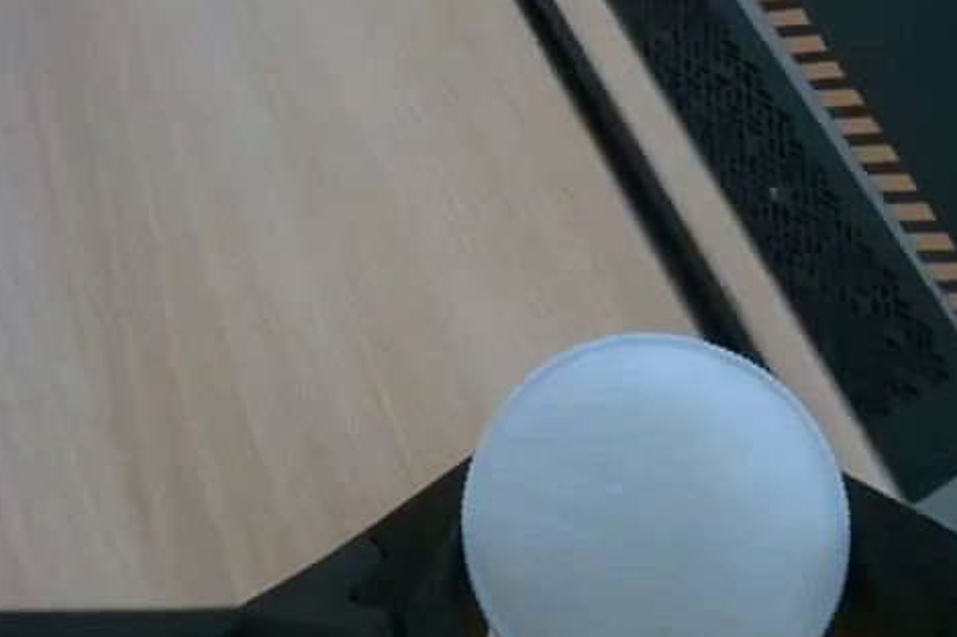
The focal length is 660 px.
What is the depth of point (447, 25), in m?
0.180
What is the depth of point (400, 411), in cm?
15.7
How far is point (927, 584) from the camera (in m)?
0.062
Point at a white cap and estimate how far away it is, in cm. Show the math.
Pixel: (653, 505)
Edges: (464, 529), (847, 529)
Size in the image = 847 - 464 = 383 px
True size ≈ 4.4 cm
Distance = focal length * true size / size in the image = 660 * 4.4 / 383 = 7.6 cm
